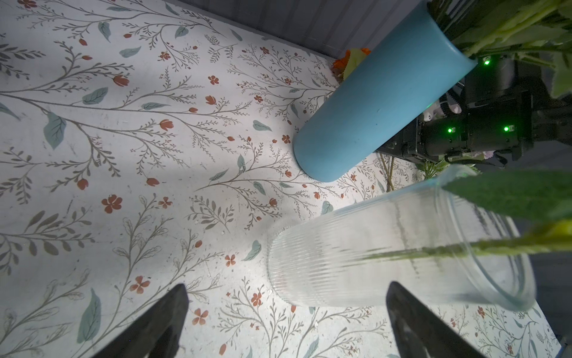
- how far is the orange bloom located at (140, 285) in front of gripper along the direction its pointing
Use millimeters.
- 65 millimeters from the fingertips.
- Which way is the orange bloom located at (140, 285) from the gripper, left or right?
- The orange bloom located at (140, 285)? left.
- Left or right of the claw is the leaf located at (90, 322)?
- The leaf located at (90, 322)? left.
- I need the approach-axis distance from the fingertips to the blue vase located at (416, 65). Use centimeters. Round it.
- Approx. 13 centimeters.
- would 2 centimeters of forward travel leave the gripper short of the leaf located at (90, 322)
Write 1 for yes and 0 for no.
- 1
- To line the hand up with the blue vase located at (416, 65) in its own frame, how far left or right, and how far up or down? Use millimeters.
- The in-plane displacement from the gripper axis to the blue vase located at (416, 65) amounts to 114 millimeters to the right and 92 millimeters up.
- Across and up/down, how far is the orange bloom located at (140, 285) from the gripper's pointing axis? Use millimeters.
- Shift 134 millimeters to the left and 77 millimeters down.
